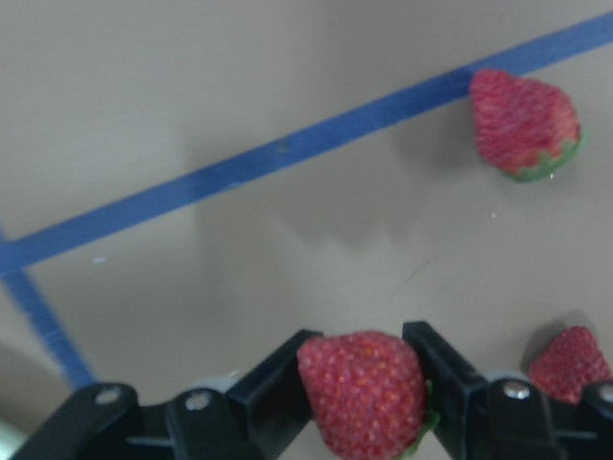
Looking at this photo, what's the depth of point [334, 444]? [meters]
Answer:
~0.124m.
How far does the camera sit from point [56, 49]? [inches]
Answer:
~5.9in.
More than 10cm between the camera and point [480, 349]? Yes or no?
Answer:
Yes.
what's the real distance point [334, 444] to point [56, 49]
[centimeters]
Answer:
~13.1cm.
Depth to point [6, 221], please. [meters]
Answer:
~0.165m.
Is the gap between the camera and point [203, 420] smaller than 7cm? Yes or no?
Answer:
No.
